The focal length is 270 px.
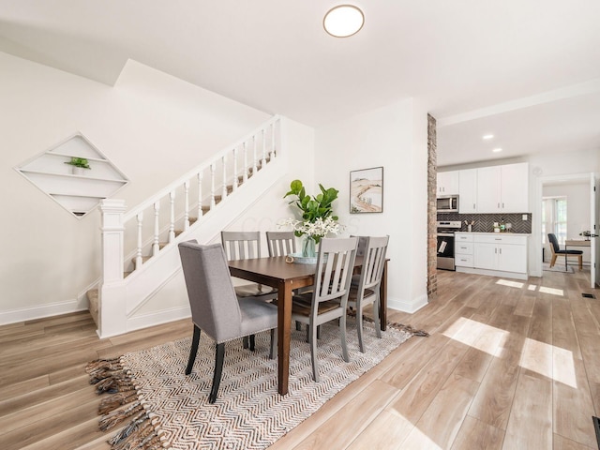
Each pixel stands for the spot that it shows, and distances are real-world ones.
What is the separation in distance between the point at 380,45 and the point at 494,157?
17.5 feet

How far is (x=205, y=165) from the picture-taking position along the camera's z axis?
3.28m

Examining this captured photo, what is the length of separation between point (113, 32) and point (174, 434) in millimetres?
3113

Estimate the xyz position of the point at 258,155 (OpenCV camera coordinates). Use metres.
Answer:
(-0.72, -1.20, 4.62)

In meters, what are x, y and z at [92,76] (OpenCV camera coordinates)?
(-2.46, -1.76, 3.19)

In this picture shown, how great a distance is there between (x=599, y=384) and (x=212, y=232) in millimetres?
3636

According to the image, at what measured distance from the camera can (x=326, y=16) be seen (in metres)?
2.12

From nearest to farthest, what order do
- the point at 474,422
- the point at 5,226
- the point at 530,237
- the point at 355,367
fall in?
the point at 474,422, the point at 355,367, the point at 5,226, the point at 530,237

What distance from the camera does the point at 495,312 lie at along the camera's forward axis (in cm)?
342

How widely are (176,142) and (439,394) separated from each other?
428cm

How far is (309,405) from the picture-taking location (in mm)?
1613

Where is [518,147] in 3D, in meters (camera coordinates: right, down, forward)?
(4.36, -1.54, 5.36)

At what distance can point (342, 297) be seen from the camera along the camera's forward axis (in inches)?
85.5

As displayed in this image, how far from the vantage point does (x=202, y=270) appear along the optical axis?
1.58 m

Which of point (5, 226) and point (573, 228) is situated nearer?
point (5, 226)

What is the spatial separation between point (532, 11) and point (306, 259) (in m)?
2.61

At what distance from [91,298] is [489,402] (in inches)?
146

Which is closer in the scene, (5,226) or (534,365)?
(534,365)

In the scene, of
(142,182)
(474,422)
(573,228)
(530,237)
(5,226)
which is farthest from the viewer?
(573,228)

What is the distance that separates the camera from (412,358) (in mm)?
2219

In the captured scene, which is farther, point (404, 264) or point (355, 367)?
point (404, 264)

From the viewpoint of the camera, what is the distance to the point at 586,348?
2.41 m

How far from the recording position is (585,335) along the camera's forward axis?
2699mm
